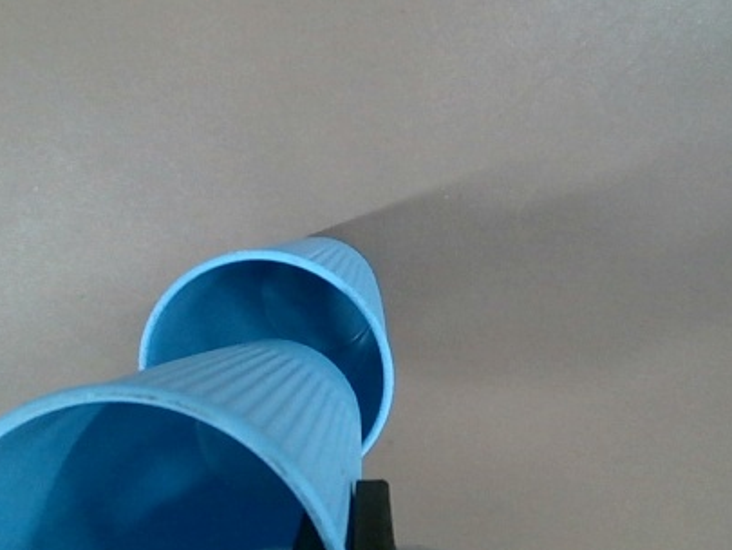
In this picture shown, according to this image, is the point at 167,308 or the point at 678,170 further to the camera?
the point at 678,170

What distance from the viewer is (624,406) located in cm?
32.6

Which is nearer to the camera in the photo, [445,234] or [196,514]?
[196,514]

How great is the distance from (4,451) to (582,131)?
24.8 centimetres

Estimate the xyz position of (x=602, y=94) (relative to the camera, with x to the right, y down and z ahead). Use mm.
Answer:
(103, -78, 296)

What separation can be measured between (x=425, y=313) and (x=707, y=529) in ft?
0.572

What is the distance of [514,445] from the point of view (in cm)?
33.7

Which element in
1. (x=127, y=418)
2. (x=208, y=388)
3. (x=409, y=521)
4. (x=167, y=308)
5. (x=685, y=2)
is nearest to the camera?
(x=208, y=388)

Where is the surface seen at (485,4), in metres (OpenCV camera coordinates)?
(0.051, -0.116, 0.294)

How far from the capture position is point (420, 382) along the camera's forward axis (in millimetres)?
336

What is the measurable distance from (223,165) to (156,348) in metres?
0.103

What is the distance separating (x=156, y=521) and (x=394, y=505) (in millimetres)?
176

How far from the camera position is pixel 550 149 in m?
0.304

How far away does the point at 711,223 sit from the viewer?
0.991 feet

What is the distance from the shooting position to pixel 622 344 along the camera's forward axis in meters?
0.319

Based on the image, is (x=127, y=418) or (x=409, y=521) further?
(x=409, y=521)

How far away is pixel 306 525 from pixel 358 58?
0.727 feet

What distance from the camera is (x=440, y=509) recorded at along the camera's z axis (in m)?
0.349

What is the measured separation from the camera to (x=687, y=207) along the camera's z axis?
0.302m

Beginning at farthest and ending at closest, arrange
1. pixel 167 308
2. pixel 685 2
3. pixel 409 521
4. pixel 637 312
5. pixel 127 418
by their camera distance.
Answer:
pixel 409 521
pixel 637 312
pixel 685 2
pixel 167 308
pixel 127 418

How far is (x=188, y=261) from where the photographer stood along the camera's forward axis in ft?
1.103

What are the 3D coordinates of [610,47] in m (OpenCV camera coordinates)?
(0.104, -0.097, 0.291)

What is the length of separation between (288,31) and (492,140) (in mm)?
102
